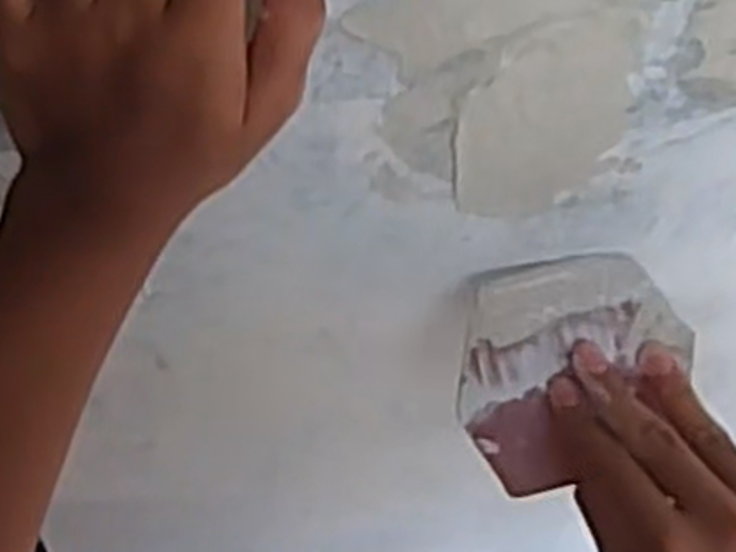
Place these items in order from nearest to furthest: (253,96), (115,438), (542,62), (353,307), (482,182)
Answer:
(253,96), (542,62), (482,182), (353,307), (115,438)

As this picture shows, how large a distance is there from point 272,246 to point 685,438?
186 millimetres

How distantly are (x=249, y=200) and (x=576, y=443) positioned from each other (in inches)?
6.85

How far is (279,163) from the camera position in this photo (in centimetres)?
46.8

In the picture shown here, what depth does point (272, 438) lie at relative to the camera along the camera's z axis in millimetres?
646

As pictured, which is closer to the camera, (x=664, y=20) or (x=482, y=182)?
(x=664, y=20)

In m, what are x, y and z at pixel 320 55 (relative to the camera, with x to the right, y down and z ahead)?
(-0.016, -0.073, 0.424)

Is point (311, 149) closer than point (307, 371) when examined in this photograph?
Yes

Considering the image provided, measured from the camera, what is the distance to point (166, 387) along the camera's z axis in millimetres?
589

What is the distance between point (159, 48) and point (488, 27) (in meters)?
0.112

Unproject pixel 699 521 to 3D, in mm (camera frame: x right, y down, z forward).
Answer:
(124, 92, 474)

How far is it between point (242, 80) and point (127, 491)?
1.174 ft

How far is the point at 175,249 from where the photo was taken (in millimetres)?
504

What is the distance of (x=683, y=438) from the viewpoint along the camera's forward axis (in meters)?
0.519

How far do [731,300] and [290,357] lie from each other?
7.90 inches

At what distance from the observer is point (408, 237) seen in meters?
0.513

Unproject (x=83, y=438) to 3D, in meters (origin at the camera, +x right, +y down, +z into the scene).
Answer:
(-0.144, 0.082, 0.630)

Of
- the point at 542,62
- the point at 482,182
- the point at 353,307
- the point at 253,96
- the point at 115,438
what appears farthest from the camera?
the point at 115,438

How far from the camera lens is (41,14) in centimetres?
37.3

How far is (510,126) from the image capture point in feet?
1.508

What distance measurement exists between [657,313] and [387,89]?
6.74 inches

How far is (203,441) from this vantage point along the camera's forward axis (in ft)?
2.100
